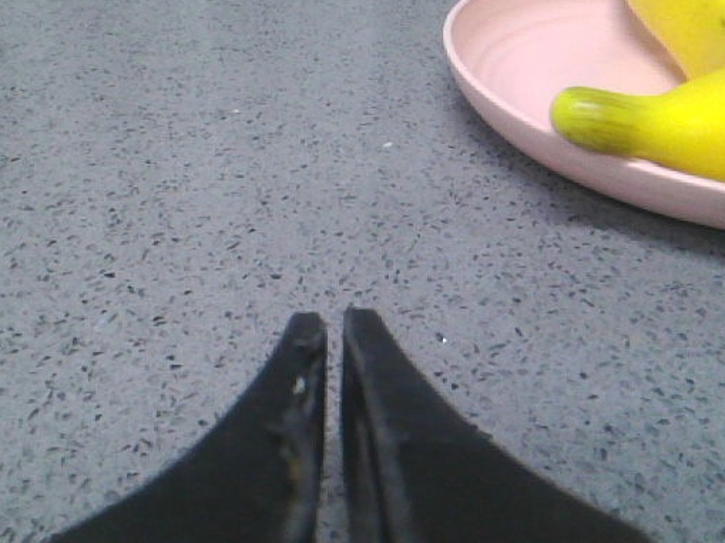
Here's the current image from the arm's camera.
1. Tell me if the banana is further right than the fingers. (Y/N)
Y
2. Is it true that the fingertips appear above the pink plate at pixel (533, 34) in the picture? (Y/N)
N
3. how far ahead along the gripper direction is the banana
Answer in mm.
roughly 165 mm
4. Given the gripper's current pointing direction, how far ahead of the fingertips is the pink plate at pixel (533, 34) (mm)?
roughly 228 mm
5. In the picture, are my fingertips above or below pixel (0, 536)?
above
